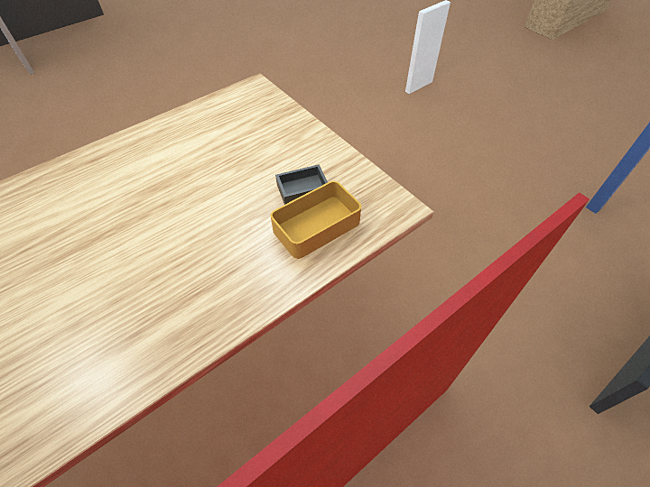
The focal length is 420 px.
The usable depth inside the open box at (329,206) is 5.3 centimetres.
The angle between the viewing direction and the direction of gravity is 37 degrees.
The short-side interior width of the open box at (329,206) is 10.6 centimetres.
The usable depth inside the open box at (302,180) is 2.9 centimetres.
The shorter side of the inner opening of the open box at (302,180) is 6.8 centimetres.
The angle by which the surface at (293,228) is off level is 0 degrees.
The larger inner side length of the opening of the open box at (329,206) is 18.4 centimetres.
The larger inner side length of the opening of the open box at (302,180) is 10.4 centimetres.
